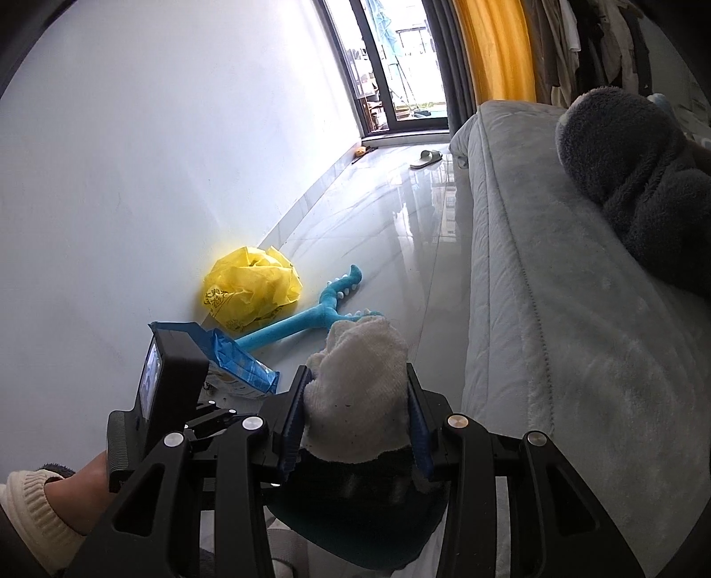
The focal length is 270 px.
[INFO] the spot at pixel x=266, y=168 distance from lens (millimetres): 1072
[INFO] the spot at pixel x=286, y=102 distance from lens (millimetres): 1109
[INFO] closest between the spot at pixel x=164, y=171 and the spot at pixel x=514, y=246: spot at pixel x=514, y=246
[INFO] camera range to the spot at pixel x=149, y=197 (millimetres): 613
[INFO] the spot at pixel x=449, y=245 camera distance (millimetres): 914
